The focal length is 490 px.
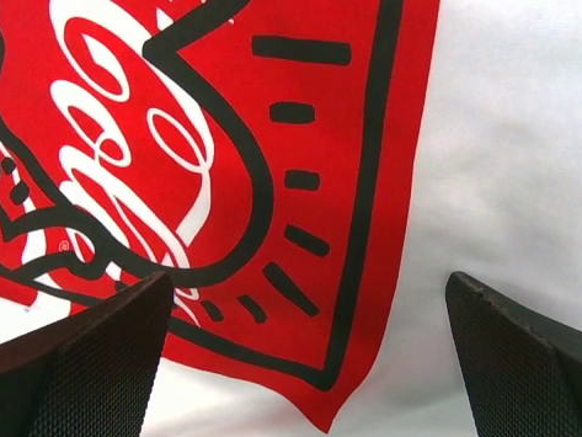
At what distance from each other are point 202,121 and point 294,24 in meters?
0.046

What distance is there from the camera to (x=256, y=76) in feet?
0.513

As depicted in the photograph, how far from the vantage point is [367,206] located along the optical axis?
0.506ft

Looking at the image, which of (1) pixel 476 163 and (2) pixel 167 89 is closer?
(1) pixel 476 163

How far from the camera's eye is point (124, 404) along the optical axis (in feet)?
0.371

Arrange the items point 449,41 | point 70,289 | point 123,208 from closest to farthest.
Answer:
point 449,41 → point 123,208 → point 70,289

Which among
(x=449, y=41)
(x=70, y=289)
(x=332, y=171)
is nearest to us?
(x=449, y=41)

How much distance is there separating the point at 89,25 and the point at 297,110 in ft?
0.275

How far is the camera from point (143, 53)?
169 millimetres

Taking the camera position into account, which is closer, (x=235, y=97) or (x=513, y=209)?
(x=513, y=209)

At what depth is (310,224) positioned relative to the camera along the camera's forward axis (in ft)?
0.536

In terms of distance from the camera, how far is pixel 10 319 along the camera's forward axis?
0.777 feet

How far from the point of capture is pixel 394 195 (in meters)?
0.150

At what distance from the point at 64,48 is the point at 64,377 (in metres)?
0.138

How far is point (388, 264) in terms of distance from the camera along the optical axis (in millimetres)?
157

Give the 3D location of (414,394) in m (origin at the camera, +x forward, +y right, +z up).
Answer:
(0.167, 0.043, -0.062)

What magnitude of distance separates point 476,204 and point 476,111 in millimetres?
27

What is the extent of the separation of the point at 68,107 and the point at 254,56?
0.081 metres

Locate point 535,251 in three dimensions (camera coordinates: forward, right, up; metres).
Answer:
(0.139, 0.072, -0.010)

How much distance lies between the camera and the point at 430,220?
0.486ft

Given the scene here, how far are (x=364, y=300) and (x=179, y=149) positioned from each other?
0.084m

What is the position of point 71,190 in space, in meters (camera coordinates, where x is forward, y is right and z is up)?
(0.199, -0.089, 0.011)

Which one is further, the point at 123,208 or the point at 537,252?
the point at 123,208
